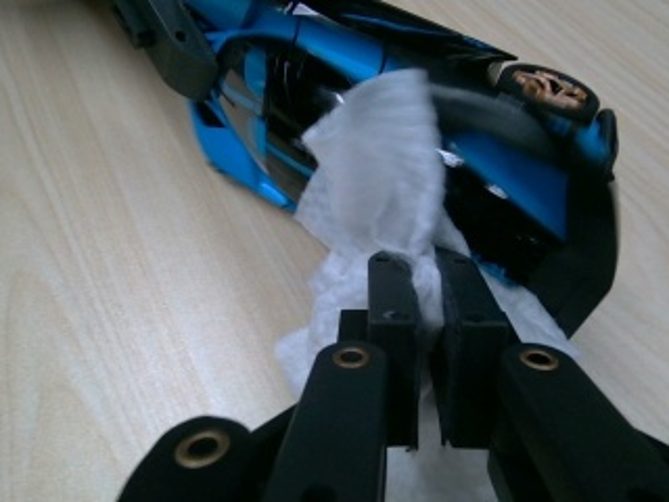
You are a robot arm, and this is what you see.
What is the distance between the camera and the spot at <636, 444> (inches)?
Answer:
1.9
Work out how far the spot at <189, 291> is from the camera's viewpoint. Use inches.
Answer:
5.8
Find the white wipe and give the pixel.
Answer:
<379, 189>
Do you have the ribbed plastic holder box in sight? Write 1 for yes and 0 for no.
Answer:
0
